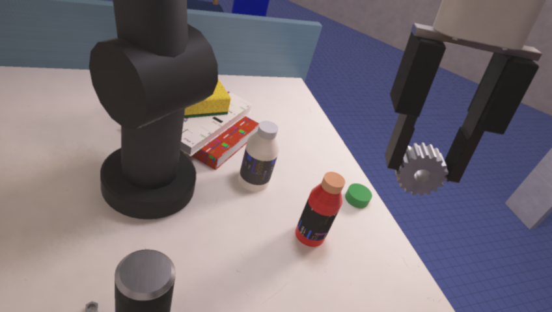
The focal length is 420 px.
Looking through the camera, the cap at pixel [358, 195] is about 70.3cm away.
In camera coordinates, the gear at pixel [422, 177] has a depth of 34.7cm.
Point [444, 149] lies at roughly 245.1cm from the camera.
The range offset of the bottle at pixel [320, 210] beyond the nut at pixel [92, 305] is 9.6cm.
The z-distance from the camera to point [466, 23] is 27.0cm.
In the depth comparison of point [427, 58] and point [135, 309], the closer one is point [427, 58].
